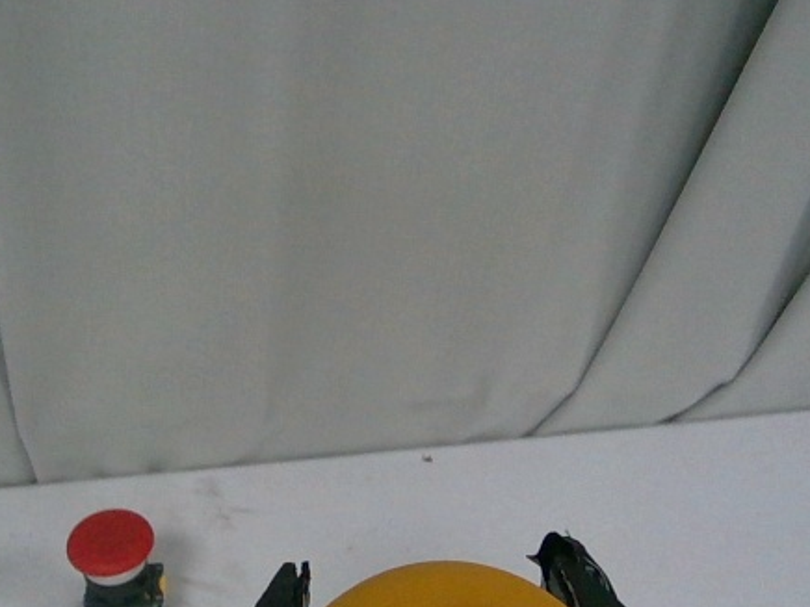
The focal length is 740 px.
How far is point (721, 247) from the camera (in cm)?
40.2
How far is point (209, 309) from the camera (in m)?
0.367
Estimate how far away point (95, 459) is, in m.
0.439
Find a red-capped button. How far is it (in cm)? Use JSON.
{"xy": [108, 546], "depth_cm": 32.7}
